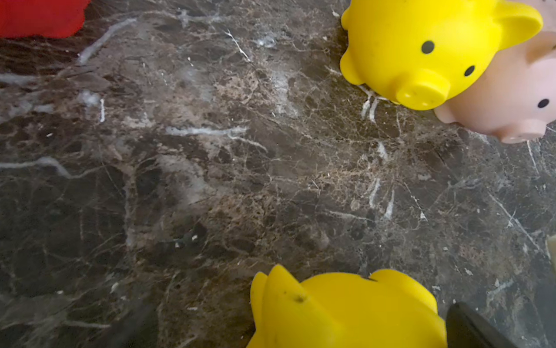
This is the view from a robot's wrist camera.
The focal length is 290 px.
Query: Could you estimate how far the spot at pixel (411, 118) is from the camera?
[A] 25.7 cm
[B] 95.0 cm
[C] 61.4 cm
[D] 39.7 cm
Result: A
Query: Give me the direct distance from the spot at pixel (242, 345) to the spot at pixel (341, 81).
[A] 37.0 cm
[B] 18.6 cm
Result: B
Query: Work out how far the spot at pixel (410, 104) is from the camera's viewpoint.
[A] 14.1 cm
[B] 9.9 cm
[C] 19.9 cm
[D] 28.3 cm
Result: C
Query: For this image, is the spot at pixel (467, 101) less than 10 cm away from the camera?
[A] Yes
[B] No
Result: B
Query: Between the spot at pixel (479, 184) and the spot at pixel (341, 81), what's closest to the camera?
[A] the spot at pixel (479, 184)
[B] the spot at pixel (341, 81)
Result: B
Query: Order the spot at pixel (242, 345) and the spot at pixel (516, 268) by distance to the camera: which is closest?
[A] the spot at pixel (242, 345)
[B] the spot at pixel (516, 268)
Result: A
